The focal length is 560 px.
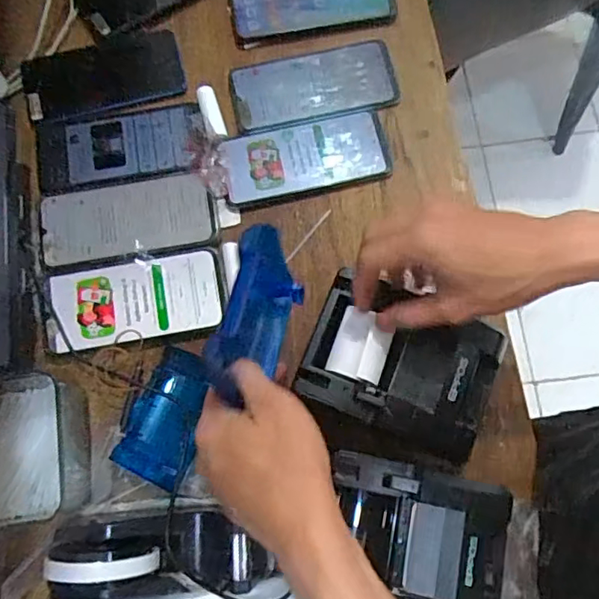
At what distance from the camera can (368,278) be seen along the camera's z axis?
0.40m

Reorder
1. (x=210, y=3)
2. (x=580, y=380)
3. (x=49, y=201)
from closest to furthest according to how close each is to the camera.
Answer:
(x=49, y=201), (x=210, y=3), (x=580, y=380)

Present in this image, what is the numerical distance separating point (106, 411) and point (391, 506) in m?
0.26

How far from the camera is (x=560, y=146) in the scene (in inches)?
52.74

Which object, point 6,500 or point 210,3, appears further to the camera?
point 210,3

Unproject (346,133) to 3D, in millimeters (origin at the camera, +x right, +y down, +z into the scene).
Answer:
(47, -164, 556)

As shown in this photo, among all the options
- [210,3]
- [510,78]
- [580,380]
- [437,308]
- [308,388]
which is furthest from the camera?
[510,78]

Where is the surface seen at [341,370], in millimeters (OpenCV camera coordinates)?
(33, 56, 443)

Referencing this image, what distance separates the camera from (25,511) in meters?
0.47

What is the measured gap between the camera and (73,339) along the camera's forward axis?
513mm

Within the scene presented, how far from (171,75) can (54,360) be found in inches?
12.08

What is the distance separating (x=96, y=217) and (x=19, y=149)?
0.396 ft

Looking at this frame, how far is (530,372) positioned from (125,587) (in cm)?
106.7

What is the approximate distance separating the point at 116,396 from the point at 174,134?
25.9cm

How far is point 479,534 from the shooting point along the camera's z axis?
0.40 metres

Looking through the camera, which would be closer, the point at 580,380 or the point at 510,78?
the point at 580,380

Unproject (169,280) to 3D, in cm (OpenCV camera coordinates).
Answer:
(-12.1, -1.8, 52.3)

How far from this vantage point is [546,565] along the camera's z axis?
41.4 centimetres

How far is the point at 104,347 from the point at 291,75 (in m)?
0.33

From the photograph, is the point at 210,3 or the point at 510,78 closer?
the point at 210,3

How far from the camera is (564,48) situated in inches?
55.28

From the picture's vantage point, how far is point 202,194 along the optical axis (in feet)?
1.76

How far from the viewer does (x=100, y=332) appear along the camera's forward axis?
0.51 m
